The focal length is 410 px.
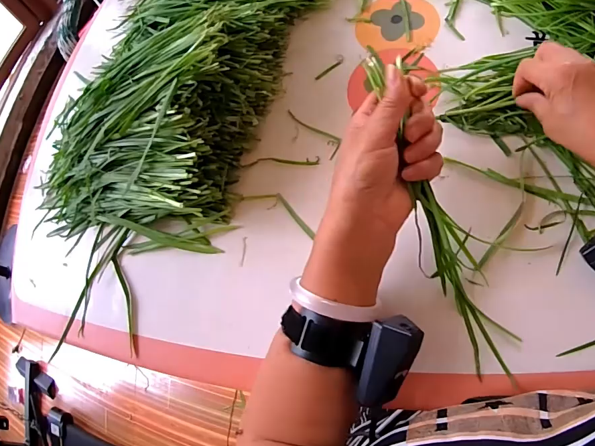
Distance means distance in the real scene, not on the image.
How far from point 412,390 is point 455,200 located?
17.3 centimetres

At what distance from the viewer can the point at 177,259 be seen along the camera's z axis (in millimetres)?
420

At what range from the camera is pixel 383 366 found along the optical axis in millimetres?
271

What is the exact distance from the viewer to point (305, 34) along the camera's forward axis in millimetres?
452

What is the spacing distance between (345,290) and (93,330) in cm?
33.3

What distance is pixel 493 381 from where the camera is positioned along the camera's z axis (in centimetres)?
29.4

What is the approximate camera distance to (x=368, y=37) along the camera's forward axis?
1.391ft

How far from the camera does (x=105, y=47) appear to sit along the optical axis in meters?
0.593

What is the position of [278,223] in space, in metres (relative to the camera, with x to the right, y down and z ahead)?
(-0.019, 0.001, 0.399)

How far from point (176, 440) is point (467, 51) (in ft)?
4.132

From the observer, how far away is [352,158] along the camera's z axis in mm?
286

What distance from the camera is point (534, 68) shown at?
28.6 cm

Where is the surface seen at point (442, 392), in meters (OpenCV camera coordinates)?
(0.114, 0.143, 0.307)

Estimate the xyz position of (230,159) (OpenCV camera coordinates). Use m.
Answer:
(-0.070, -0.063, 0.412)

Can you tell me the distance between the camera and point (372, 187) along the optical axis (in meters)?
0.281

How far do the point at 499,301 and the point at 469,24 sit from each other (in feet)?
0.997
